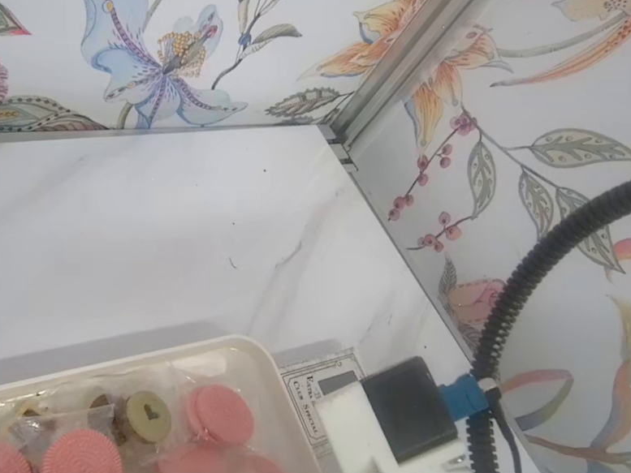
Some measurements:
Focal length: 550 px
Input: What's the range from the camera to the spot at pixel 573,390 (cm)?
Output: Roughly 59.0cm.
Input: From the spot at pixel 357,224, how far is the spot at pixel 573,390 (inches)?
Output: Estimated: 10.5in.
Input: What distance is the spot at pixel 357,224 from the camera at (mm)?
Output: Approximately 590mm.
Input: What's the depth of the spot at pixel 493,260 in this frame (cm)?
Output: Estimated at 63.1cm.
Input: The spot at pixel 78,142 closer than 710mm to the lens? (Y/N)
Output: Y
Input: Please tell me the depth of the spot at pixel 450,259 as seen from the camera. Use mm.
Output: Around 662mm.
